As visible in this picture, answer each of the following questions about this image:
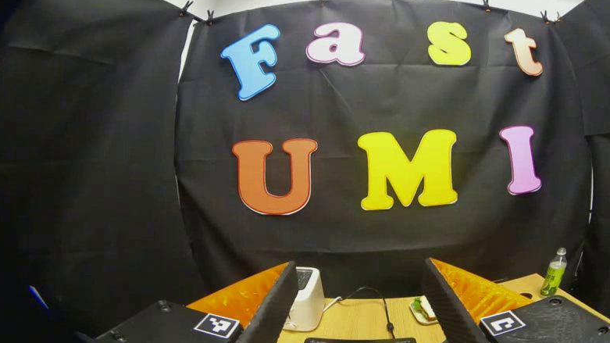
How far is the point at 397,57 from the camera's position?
755 millimetres

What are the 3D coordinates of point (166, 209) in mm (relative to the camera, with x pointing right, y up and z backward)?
(-506, -158, -792)

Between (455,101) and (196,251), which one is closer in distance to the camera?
(455,101)

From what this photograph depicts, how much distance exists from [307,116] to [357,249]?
1.744 feet

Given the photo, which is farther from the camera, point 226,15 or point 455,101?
point 226,15

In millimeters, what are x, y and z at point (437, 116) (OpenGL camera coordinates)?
(440, 212, -733)

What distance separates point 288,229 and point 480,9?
1.297 metres

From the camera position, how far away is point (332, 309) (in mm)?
679

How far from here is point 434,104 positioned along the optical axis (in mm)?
733

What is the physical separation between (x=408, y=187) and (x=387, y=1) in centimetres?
84.6

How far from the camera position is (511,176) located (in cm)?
65.7

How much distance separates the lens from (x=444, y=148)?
2.391 ft

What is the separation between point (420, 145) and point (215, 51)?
36.17 inches

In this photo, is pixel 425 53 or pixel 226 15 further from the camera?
pixel 226 15

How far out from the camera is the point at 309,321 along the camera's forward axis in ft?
1.748

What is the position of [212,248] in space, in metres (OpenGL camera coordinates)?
(-0.374, -0.332, -0.886)

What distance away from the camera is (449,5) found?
0.693 m

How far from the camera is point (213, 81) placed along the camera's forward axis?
2.916ft

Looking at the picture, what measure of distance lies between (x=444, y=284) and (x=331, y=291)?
0.812 m

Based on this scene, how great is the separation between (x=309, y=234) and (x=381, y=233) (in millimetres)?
238

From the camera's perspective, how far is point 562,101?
1.846 feet
